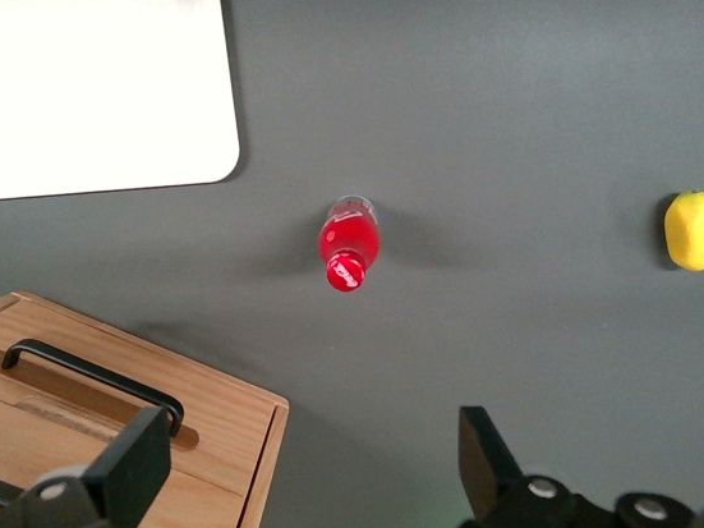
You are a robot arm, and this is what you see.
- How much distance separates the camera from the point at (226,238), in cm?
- Around 53.0 centimeters
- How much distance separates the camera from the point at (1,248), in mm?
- Around 534 millimeters
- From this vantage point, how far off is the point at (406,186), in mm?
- Around 511 millimeters
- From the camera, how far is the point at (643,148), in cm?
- Around 49.9 centimeters
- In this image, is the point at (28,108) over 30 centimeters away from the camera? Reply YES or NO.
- YES
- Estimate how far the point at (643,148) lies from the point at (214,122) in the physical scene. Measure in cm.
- Around 43.6 centimeters
